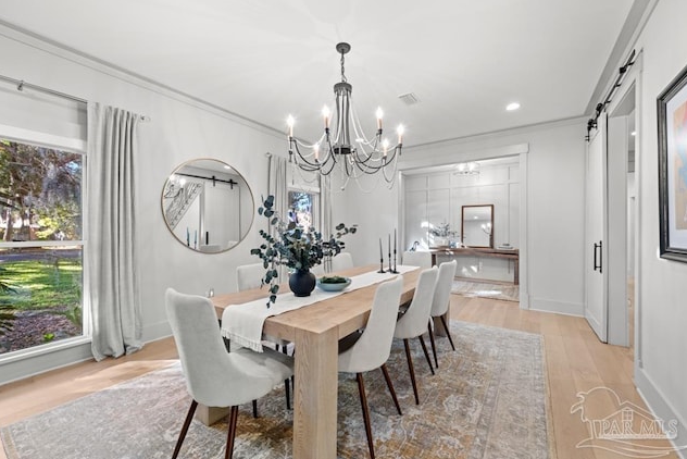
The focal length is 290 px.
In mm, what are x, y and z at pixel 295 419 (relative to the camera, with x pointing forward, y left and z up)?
(1393, 230, -906)

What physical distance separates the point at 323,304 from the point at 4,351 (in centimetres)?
269

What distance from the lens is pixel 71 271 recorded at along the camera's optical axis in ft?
8.93

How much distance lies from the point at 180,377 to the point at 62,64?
2.88 metres

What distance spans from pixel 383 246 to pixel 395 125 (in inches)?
90.8

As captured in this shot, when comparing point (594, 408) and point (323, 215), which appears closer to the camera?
point (594, 408)

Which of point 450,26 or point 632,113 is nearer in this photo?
point 450,26

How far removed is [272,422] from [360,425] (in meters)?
0.55

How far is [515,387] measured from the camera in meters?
2.23

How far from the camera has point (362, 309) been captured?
68.7 inches

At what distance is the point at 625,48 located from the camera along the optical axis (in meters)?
2.46

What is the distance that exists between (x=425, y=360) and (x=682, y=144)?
90.4 inches

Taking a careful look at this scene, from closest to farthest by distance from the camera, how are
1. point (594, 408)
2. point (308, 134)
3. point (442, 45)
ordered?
point (594, 408) → point (442, 45) → point (308, 134)

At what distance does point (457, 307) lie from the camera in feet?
14.7

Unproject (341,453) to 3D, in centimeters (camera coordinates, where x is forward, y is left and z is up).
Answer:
(157, 1, -120)

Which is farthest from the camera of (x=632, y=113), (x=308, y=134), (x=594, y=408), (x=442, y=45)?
(x=308, y=134)

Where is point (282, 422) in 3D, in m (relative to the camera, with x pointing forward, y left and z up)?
(1.84, 0.38, -1.21)

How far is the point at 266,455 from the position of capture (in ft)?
5.13

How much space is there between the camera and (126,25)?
2.23 meters

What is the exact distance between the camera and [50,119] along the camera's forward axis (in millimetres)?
2519

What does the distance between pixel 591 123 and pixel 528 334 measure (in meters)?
2.70

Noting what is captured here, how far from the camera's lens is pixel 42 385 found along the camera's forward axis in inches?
90.1

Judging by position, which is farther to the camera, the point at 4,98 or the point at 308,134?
the point at 308,134
